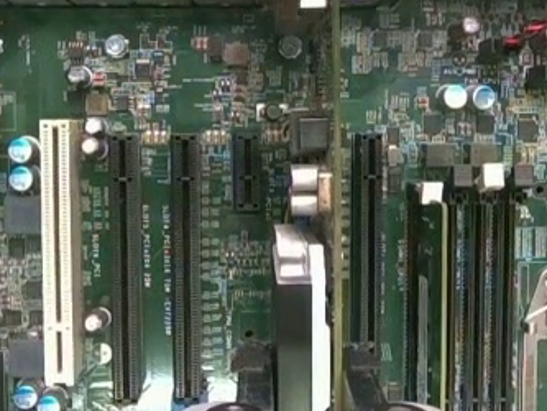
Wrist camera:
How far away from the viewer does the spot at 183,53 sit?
That's 21.6 cm.
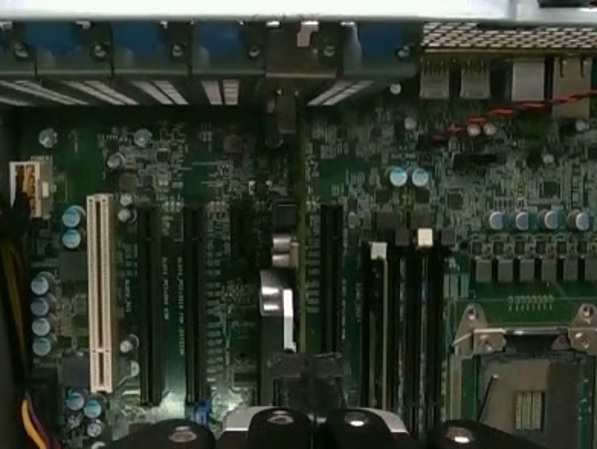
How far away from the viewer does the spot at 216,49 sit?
That's 15.3 cm.
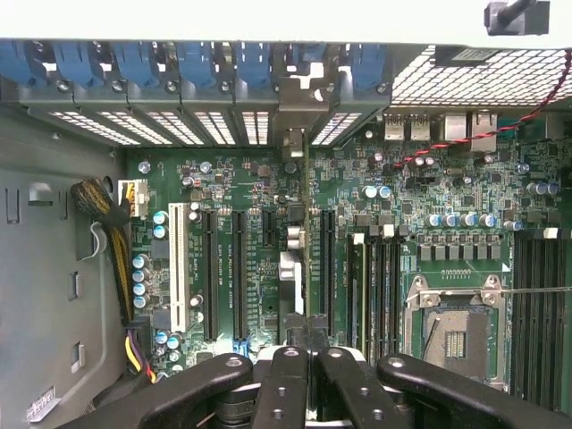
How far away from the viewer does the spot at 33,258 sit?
That's 15.3 cm.
